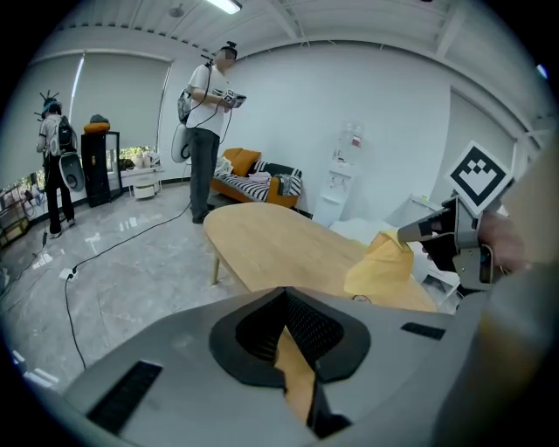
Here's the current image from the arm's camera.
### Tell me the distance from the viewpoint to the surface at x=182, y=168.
2.20 m

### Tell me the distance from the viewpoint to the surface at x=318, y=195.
1.71 m

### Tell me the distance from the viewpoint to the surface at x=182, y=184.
2.20 m

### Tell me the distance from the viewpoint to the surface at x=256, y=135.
1.85 m

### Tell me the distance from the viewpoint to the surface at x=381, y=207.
1.36 m

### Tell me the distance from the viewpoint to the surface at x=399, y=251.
0.18 m

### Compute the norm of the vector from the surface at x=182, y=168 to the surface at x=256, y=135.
1.65 m

